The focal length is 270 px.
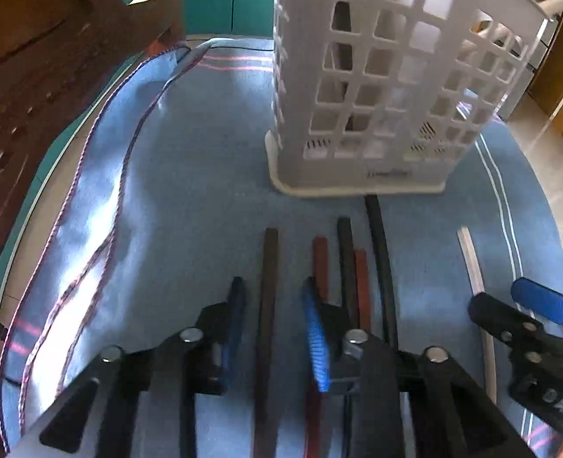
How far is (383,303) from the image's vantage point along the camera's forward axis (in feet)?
0.434

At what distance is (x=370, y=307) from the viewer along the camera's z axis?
131 mm

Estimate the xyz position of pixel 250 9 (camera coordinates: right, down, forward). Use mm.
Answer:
(-148, -1131, 1042)

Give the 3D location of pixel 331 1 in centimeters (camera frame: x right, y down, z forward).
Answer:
(1.8, -7.8, 6.7)

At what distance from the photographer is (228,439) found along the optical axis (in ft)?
0.298

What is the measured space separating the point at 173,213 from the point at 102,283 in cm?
5.5

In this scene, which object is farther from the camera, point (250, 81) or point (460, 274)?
point (250, 81)

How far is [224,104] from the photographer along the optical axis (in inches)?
7.33

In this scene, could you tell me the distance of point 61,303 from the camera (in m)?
0.098

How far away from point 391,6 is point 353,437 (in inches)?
5.11

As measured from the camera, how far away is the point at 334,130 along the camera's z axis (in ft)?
0.405

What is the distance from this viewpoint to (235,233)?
0.142m

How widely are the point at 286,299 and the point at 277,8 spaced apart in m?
0.141

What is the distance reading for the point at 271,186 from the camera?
0.161 m

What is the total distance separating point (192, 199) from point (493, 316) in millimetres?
185

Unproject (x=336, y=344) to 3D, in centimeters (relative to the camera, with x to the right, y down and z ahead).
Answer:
(1.7, 3.6, 7.7)

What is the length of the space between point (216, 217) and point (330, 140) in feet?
0.239

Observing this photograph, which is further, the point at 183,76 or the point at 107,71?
the point at 183,76

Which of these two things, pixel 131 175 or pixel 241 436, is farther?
pixel 131 175

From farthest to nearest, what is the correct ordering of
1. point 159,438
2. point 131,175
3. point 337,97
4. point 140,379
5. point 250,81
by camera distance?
point 250,81, point 131,175, point 337,97, point 140,379, point 159,438

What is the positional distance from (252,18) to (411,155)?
1437 mm

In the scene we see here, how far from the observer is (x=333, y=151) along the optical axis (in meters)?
0.137

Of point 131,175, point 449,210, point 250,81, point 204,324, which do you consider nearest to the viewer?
point 204,324
